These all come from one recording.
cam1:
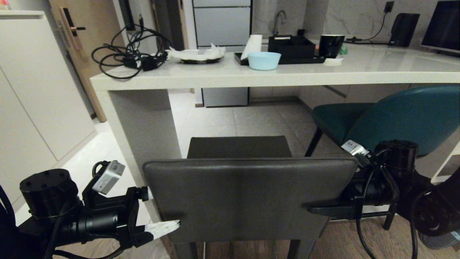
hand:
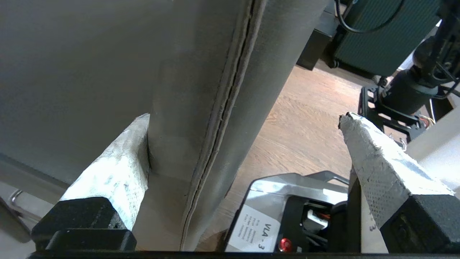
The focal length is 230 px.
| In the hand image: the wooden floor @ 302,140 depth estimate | 4 ft. |
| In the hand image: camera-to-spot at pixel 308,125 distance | 4 ft. |
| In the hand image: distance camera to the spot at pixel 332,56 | 5 ft. |
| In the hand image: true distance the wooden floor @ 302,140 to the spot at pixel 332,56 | 3 ft. |
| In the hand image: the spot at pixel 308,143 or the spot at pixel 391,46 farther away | The spot at pixel 391,46. |
